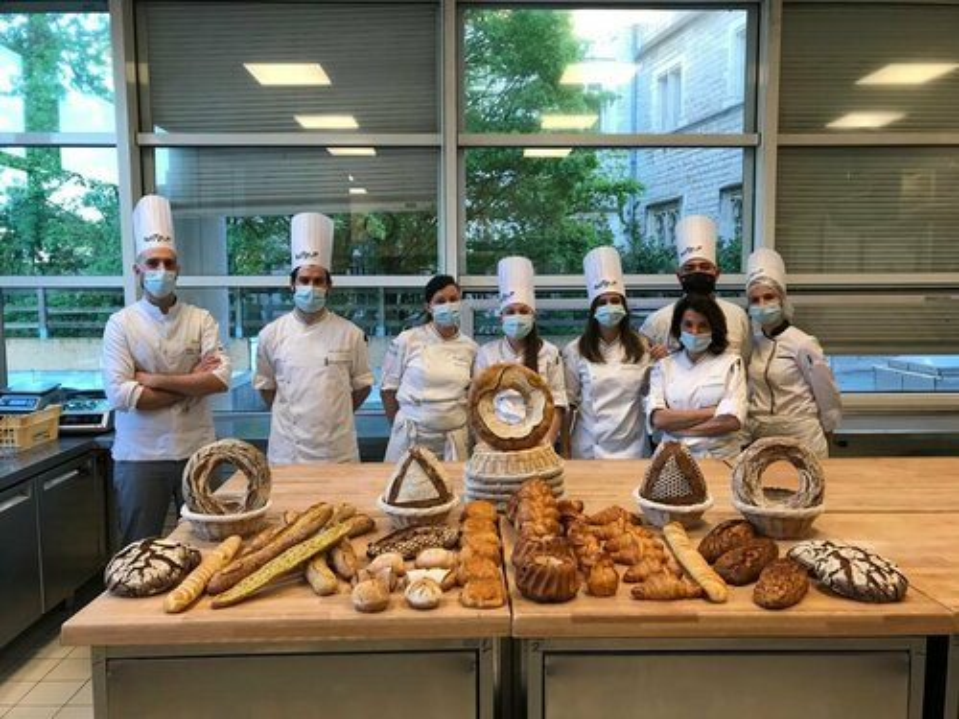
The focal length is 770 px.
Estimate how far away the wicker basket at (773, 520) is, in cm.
157.3
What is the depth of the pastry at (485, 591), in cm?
128.8
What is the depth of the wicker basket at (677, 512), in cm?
162.5
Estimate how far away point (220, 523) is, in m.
1.581
